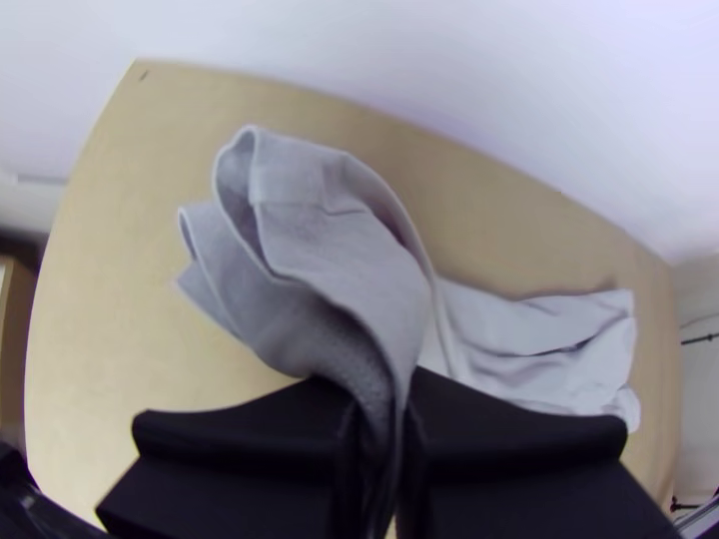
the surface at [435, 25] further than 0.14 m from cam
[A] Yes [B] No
A
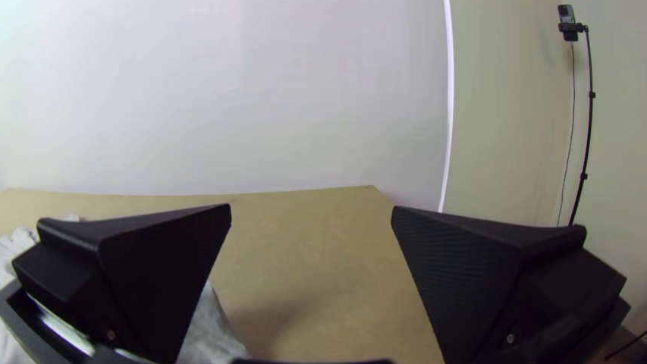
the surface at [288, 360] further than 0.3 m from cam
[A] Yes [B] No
B
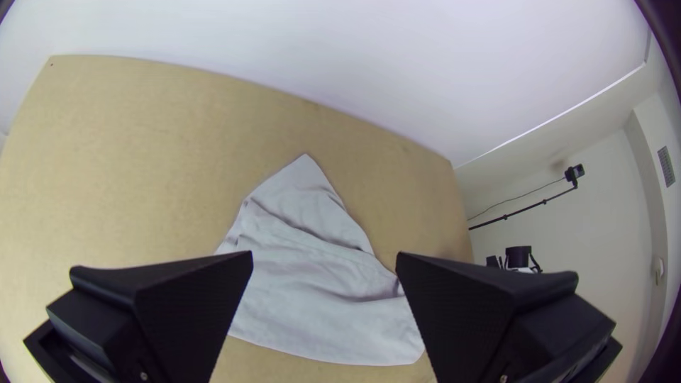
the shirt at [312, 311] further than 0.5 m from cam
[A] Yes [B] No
B
